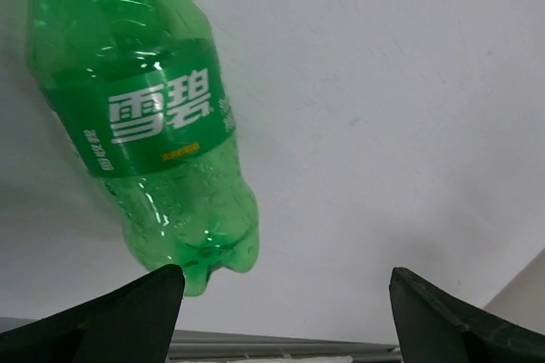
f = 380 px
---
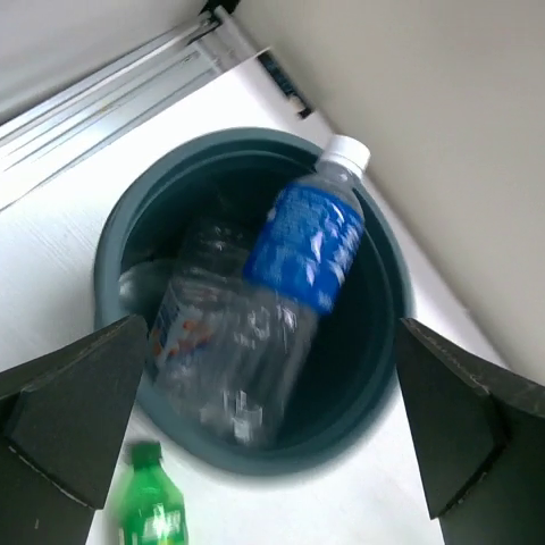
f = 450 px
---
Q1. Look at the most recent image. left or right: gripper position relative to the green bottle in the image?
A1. right

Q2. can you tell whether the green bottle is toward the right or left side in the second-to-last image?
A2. left

